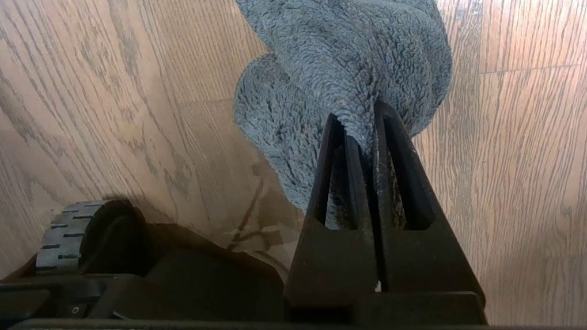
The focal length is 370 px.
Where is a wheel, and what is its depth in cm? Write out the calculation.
Location: (81, 226)
Opposite edges: (61, 213), (95, 251)
Size in the image = √((95 − 61)² + (251 − 213)²) = 51 px
Actual size ≈ 6.2 cm
Distance = focal length × actual size / size in the image = 370 × 6.2 / 51 = 45.0 cm
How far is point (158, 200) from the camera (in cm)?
53.3
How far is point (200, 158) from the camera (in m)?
0.506
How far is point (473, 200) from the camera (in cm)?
53.8
